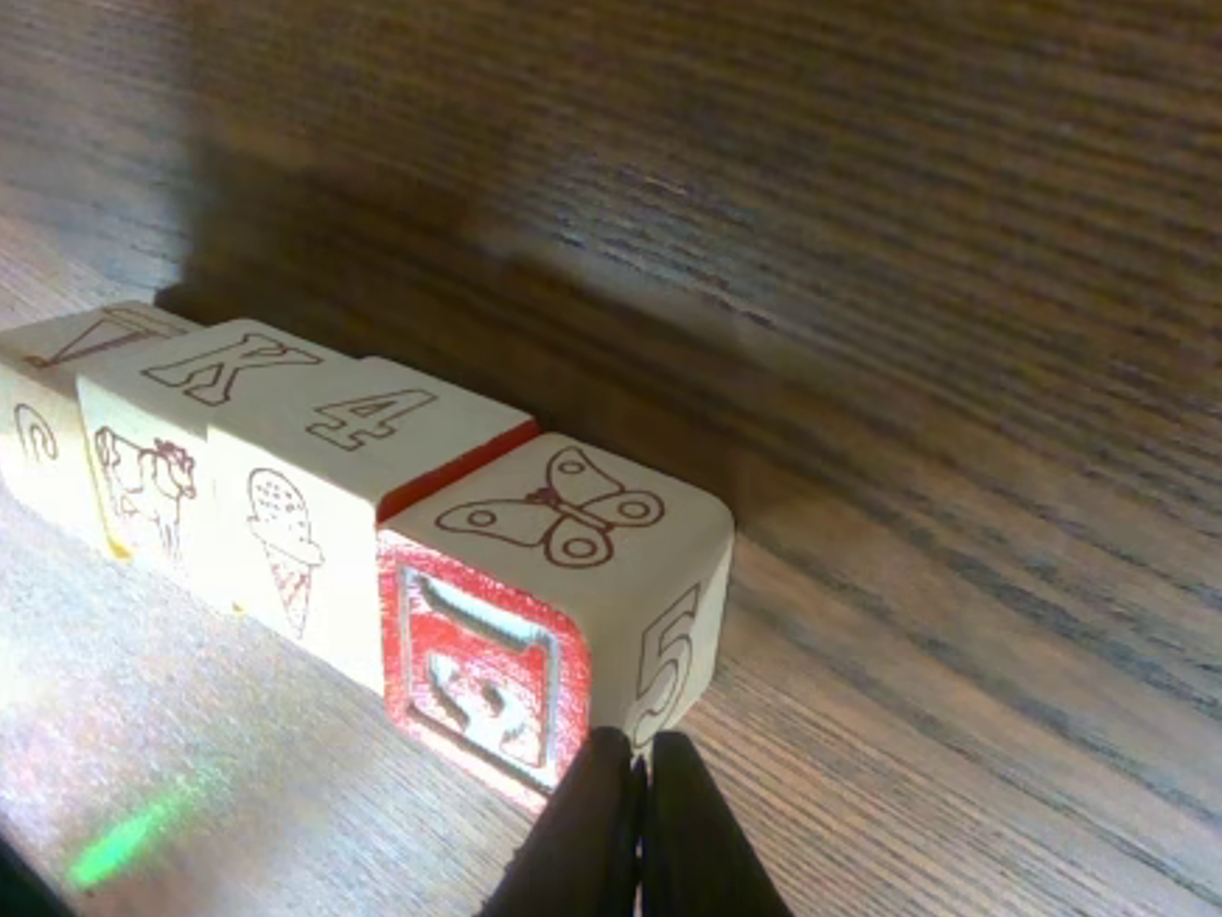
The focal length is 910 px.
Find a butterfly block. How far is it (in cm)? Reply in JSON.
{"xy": [559, 559], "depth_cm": 9.7}
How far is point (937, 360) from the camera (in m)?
0.090
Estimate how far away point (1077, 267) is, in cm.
8.0
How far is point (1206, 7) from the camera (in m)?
0.069
